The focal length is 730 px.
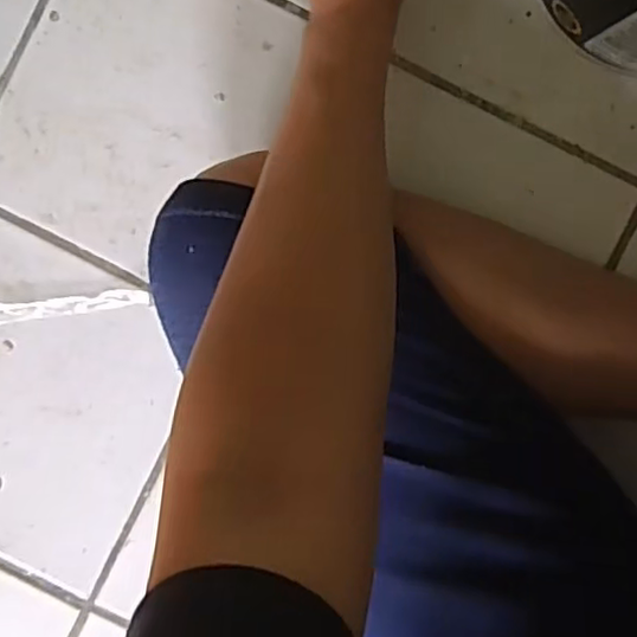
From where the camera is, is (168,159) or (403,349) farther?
(168,159)

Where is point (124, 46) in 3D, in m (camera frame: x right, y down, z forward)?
(-0.134, -0.189, 0.489)

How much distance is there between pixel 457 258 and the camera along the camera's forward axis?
41.0cm

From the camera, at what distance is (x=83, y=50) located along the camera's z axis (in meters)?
0.492

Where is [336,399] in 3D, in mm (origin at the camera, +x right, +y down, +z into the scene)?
(9, 30, 306)

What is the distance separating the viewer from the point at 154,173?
1.664ft

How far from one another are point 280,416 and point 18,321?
0.306 meters

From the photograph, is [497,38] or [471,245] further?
[497,38]

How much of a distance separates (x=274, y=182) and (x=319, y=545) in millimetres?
158

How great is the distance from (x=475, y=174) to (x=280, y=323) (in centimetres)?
23.2

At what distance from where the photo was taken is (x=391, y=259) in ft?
1.168

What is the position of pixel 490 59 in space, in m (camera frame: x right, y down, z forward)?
(0.118, -0.177, 0.469)

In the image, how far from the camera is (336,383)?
0.308m

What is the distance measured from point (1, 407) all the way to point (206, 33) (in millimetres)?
297

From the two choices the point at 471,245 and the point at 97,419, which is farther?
the point at 97,419

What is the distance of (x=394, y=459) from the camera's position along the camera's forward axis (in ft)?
1.272

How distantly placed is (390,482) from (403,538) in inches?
1.13

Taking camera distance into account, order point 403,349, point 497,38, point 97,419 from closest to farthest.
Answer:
point 403,349
point 497,38
point 97,419

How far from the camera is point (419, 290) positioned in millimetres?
396

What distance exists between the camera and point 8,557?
0.563 meters

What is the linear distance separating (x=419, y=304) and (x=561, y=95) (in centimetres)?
19.8

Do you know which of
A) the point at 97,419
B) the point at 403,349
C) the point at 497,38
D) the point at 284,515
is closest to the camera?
the point at 284,515

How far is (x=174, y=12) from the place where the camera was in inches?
18.88
